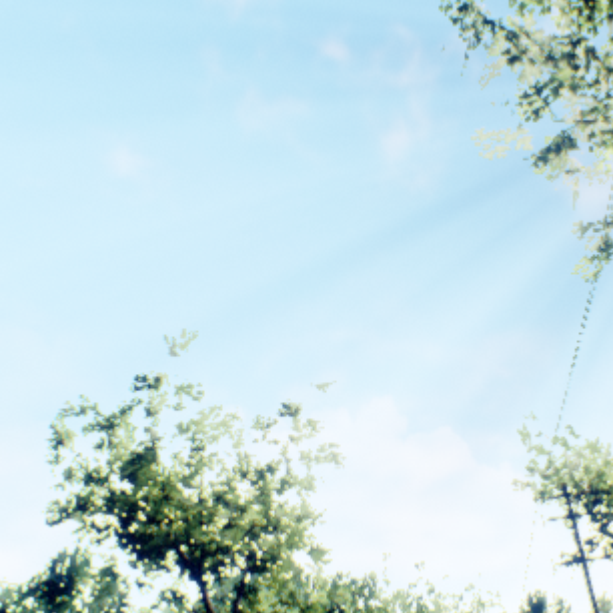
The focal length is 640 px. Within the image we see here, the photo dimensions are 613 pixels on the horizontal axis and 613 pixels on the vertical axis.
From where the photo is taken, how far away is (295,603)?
133ft

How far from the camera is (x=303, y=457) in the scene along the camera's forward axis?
108 feet

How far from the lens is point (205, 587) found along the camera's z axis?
3248cm

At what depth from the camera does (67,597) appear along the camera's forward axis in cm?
8407

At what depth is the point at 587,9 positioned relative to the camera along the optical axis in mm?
10546

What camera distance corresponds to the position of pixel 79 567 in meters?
83.0

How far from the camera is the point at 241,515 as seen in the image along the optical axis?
36.8 metres

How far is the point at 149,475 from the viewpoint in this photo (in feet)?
113

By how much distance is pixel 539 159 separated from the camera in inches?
590
